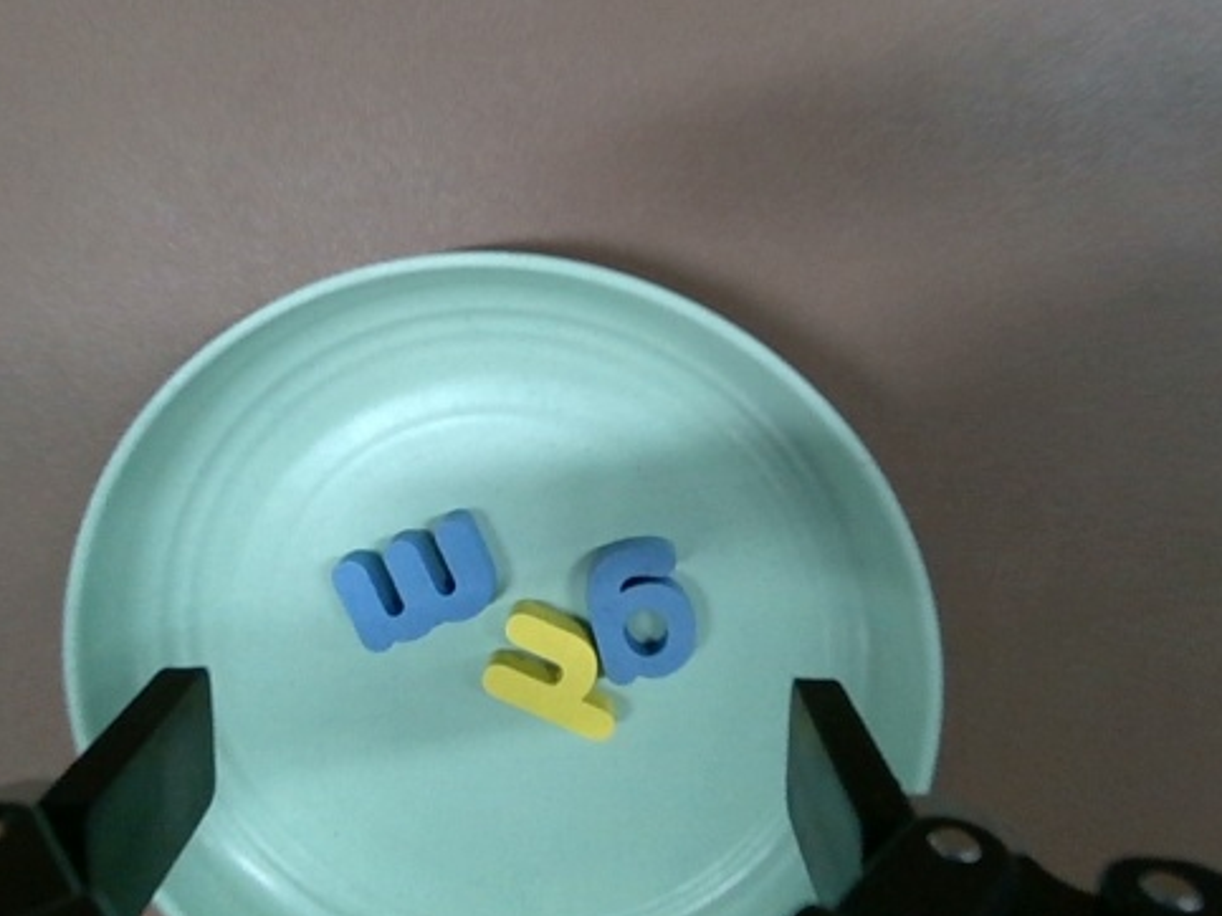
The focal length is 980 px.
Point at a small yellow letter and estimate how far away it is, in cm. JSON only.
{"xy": [550, 669], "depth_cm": 23.7}
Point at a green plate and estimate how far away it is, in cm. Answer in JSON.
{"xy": [251, 471], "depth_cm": 23.5}
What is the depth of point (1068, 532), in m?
0.231
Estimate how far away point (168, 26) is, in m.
0.232
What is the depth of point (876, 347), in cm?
22.9
